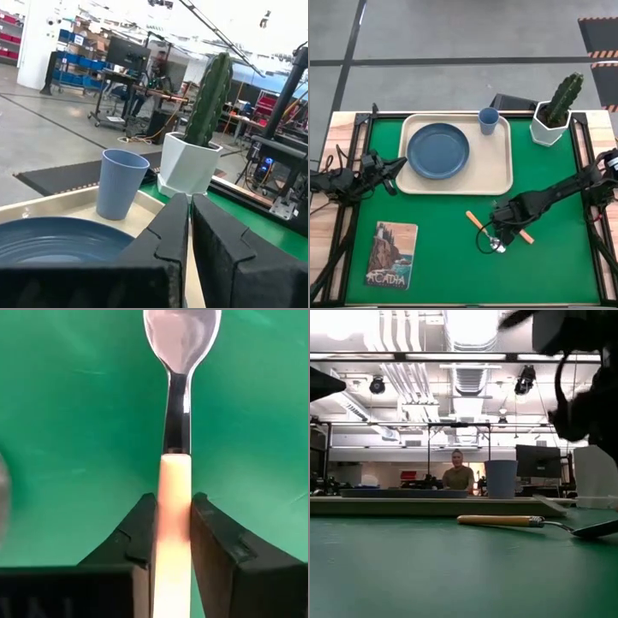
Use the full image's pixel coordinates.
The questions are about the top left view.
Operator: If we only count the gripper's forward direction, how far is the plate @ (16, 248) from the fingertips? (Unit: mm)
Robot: 174 mm
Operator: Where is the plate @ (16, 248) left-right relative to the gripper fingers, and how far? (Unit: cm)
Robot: left: 18.7 cm
